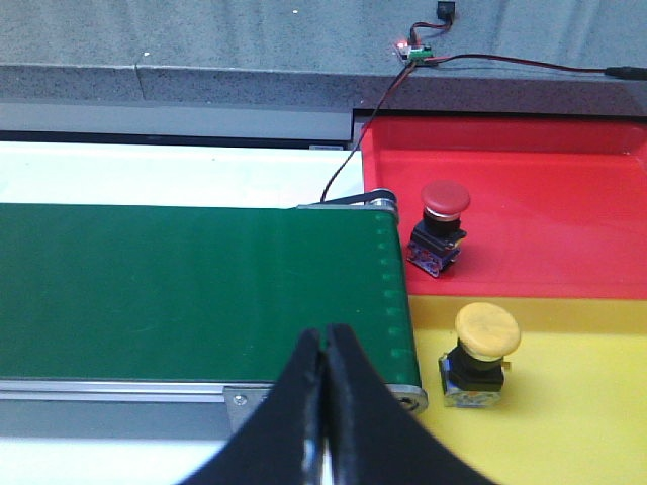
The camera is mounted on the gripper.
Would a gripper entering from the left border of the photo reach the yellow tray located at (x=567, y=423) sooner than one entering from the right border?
no
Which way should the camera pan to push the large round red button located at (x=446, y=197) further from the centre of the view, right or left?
left
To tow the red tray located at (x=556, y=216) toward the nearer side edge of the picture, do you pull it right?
yes
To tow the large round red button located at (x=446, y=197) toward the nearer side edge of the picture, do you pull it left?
no
